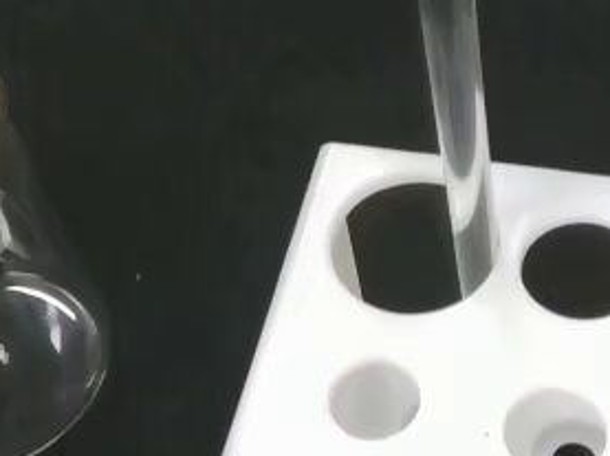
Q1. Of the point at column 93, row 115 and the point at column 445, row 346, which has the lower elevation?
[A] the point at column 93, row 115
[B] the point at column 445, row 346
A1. [A] the point at column 93, row 115

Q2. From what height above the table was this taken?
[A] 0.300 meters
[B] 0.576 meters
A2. [A] 0.300 meters

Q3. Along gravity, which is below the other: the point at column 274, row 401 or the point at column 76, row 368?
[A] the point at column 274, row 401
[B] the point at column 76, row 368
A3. [B] the point at column 76, row 368

